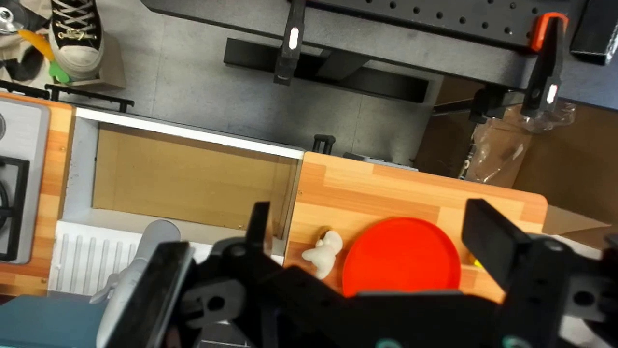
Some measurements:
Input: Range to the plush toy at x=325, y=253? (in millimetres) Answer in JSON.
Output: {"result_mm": 510}
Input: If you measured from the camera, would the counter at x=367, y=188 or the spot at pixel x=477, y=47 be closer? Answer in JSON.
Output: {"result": "spot at pixel x=477, y=47"}
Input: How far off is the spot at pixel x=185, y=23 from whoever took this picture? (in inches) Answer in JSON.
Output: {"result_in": 41.4}
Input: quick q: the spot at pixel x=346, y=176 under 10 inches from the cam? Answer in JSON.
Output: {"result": false}
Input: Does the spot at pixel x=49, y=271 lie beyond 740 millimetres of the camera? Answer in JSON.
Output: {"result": false}
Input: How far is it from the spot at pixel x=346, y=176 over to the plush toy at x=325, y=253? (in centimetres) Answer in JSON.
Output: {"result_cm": 12.0}
